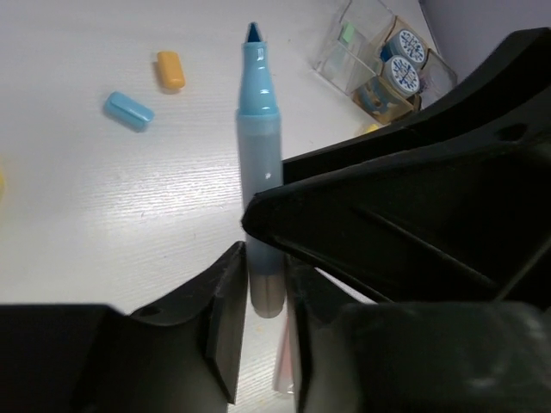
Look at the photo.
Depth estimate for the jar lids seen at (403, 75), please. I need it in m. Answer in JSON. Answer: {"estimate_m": 0.49}
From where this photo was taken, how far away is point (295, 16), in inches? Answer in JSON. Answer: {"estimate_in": 20}
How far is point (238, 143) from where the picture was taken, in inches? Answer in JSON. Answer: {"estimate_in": 4}
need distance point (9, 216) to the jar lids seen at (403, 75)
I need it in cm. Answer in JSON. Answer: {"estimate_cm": 50}
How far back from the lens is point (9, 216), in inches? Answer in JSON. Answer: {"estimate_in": 11}
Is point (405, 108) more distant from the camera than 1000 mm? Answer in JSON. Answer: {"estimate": false}
